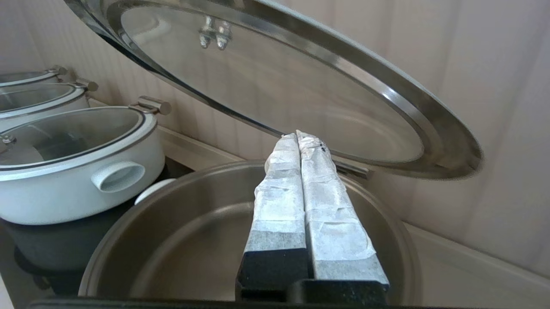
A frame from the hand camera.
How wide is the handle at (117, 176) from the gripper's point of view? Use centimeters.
4.7 cm
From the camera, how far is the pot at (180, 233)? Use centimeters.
39.4 cm
